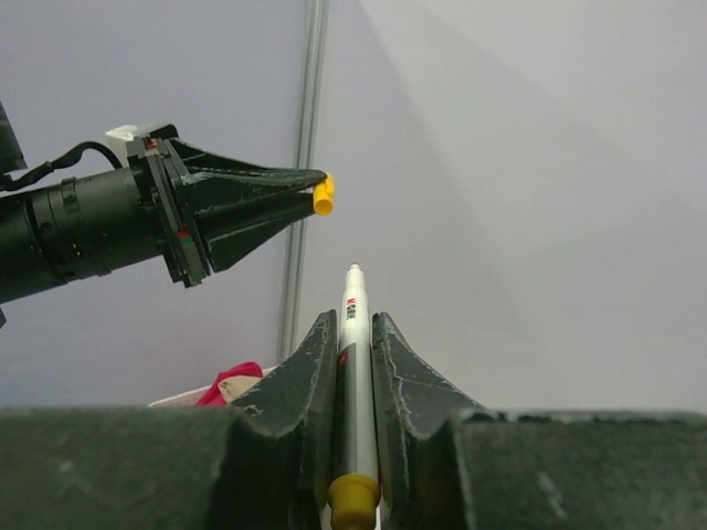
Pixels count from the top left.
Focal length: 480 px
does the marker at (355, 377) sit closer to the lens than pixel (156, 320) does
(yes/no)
yes
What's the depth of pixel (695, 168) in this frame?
Looks like 61.4 cm.
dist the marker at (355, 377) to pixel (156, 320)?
approx 79.0 cm
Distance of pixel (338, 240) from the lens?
Roughly 97.1 cm from the viewpoint.
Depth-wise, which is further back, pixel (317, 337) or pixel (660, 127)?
Pixel (660, 127) is farther.
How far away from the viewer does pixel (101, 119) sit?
Roughly 66.6 cm from the viewpoint.
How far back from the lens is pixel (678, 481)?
I'd say 3.1 cm.
